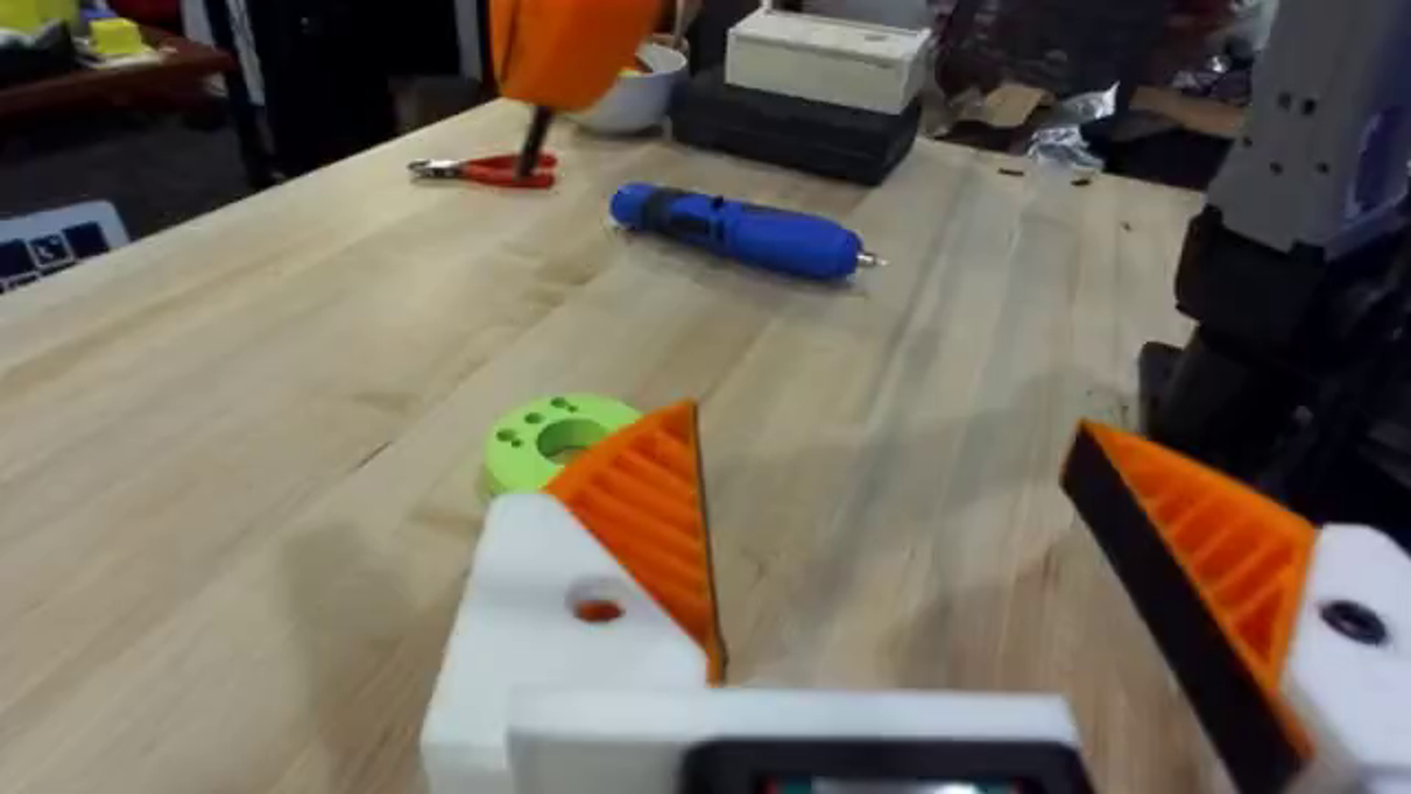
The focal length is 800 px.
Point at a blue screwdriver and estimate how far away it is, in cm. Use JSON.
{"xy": [781, 241], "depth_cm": 60.0}
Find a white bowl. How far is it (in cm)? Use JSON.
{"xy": [633, 102], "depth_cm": 81.7}
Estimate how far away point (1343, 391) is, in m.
0.385
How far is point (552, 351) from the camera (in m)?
0.516
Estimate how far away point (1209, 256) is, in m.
0.395
